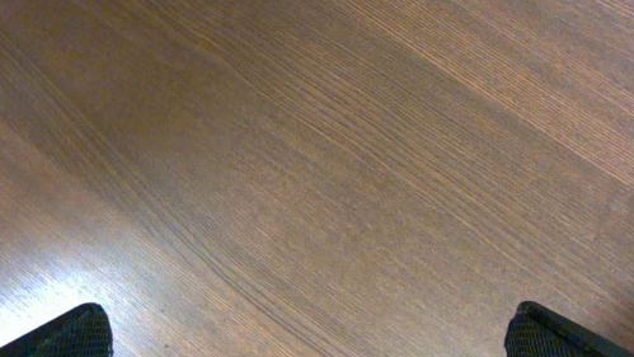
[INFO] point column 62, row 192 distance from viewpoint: 16.1 in
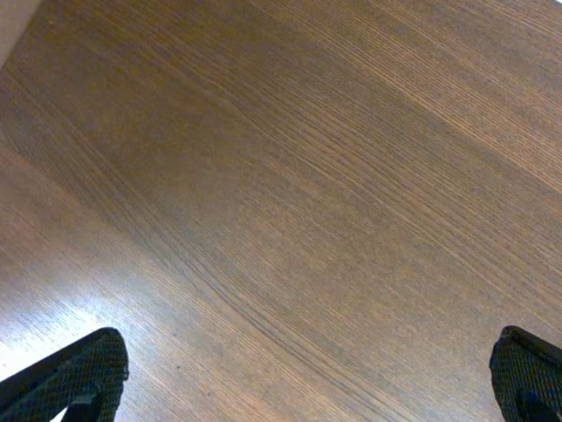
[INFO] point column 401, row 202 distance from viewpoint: 13.9 in
